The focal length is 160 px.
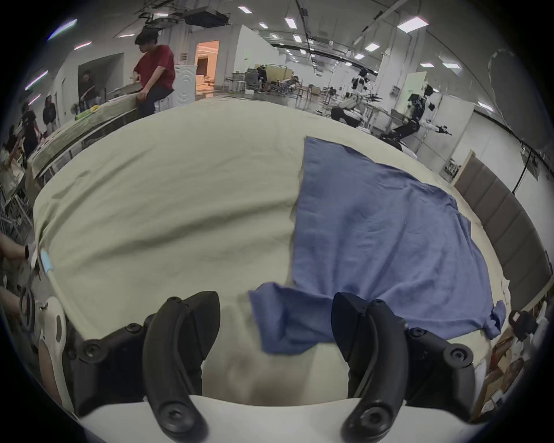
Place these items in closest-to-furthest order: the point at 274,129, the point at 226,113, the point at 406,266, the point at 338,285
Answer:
the point at 338,285 → the point at 406,266 → the point at 274,129 → the point at 226,113

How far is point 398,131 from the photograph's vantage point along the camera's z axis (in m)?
1.83

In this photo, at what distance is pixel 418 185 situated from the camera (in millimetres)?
356

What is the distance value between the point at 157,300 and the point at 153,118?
689mm

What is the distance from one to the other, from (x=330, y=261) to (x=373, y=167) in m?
0.33

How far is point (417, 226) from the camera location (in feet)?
0.76

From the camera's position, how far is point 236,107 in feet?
1.95

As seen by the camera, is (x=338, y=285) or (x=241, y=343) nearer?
(x=241, y=343)

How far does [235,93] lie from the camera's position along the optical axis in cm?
433.7

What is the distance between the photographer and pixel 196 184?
0.20 metres

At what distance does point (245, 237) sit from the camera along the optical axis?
161 millimetres

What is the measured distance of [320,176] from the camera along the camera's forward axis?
0.839 ft

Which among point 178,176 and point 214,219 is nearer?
point 214,219

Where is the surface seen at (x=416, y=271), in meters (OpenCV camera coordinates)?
(0.190, 0.067, 0.164)

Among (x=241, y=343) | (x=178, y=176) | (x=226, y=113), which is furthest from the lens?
(x=226, y=113)

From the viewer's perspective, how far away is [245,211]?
0.18 meters

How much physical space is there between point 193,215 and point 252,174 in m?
0.11

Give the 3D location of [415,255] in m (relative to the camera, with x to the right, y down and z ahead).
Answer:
(0.204, 0.049, 0.183)

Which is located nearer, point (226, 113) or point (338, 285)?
point (338, 285)

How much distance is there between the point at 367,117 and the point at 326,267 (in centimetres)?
450.1

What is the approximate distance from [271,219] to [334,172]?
0.17 metres

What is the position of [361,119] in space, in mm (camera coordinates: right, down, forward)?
(2044, -2492, 3139)

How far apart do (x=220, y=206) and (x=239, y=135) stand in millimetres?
239
